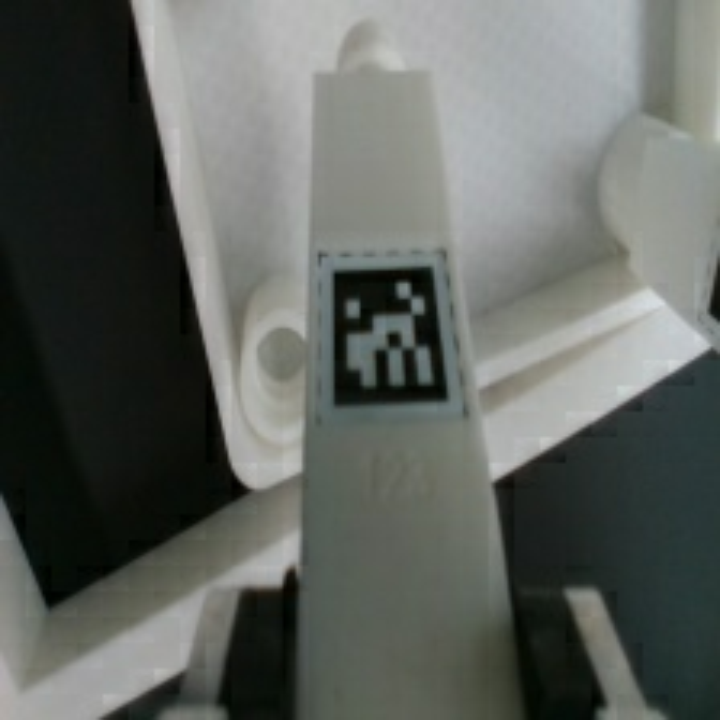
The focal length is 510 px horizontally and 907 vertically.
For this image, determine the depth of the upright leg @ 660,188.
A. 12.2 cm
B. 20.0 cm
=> B
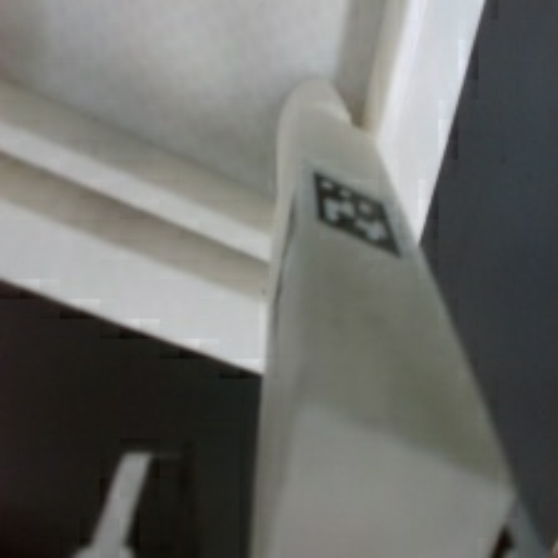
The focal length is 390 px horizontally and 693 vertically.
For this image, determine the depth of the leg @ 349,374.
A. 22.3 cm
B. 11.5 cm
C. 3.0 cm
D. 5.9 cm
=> D
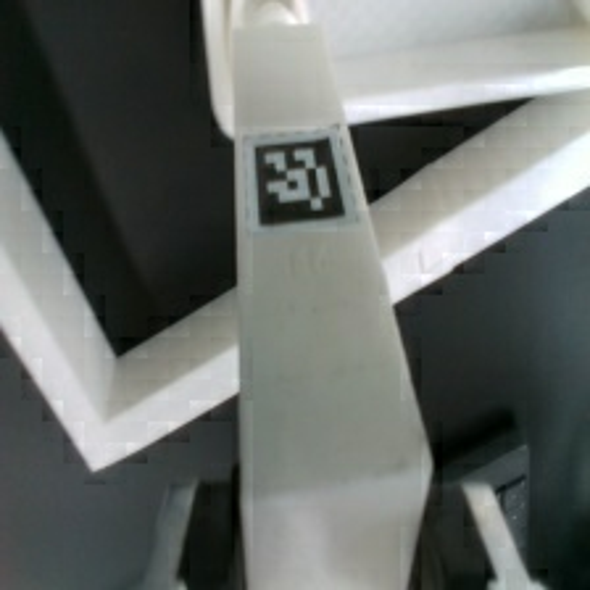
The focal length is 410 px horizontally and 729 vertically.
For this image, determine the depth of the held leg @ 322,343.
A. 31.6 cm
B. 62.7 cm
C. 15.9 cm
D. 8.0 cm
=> D
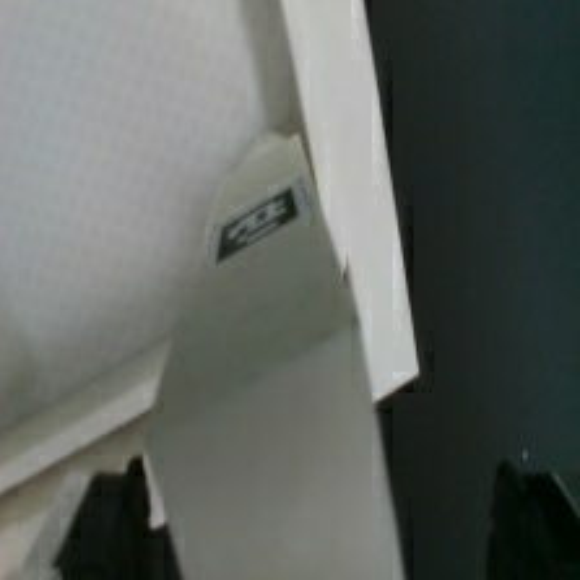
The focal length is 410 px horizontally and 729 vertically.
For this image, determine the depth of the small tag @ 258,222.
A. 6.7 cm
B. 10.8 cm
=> B
